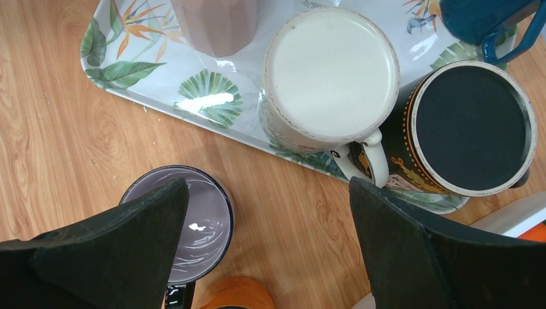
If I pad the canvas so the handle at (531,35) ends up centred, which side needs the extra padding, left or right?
Right.
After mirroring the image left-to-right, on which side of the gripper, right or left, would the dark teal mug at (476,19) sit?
Left.
